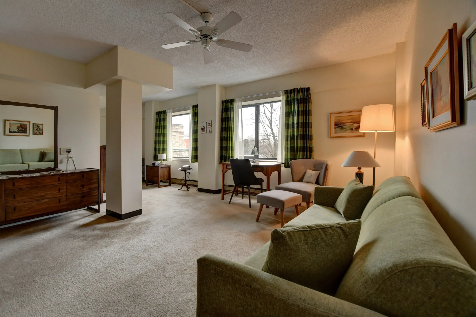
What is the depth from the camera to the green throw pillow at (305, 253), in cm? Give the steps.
Edge pixels: (266, 257), (353, 257)
Physical span across the view ≈ 33.7 cm
Span in pixels = 353 - 266 = 87 px
Focal length ≈ 220 px
Depth = focal length · physical span / span in pixels = 220 · 33.7 / 87 = 85.2 cm
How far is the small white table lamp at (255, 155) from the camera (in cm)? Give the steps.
Edge pixels: (253, 146), (256, 161)
Physical span across the view ≈ 34.7 cm
Span in pixels = √((256 - 253)² + (161 - 146)²) = 15 px
Depth = focal length · physical span / span in pixels = 220 · 34.7 / 15 = 508.9 cm
